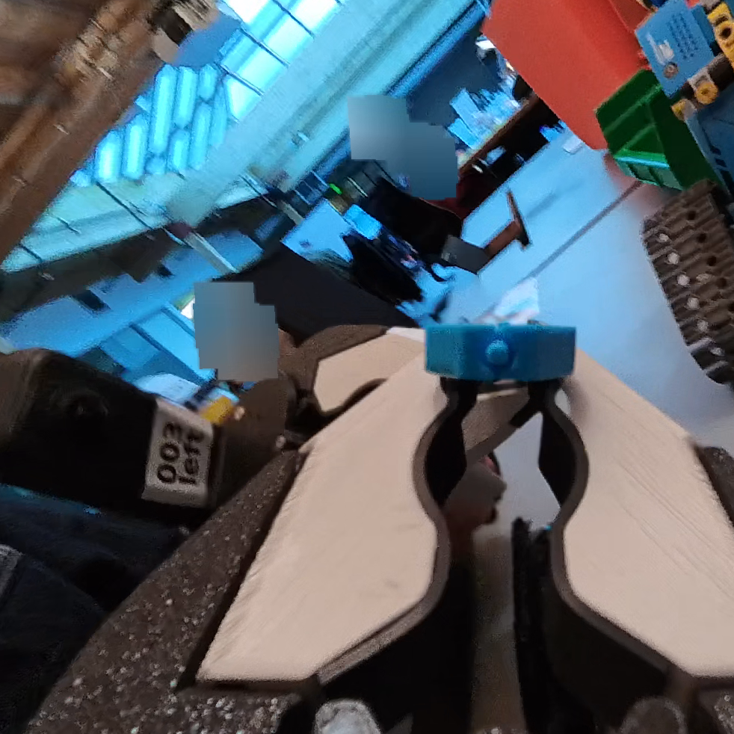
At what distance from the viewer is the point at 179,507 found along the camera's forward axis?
0.259 metres

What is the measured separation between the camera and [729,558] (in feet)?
0.216

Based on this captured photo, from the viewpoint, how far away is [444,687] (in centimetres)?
25.7

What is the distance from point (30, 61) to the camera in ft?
16.852

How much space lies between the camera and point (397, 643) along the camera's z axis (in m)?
0.067

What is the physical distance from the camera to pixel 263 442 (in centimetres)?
24.9

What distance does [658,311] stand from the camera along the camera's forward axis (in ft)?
1.272

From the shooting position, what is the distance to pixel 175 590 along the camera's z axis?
79 millimetres

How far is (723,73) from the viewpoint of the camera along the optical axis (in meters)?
0.224
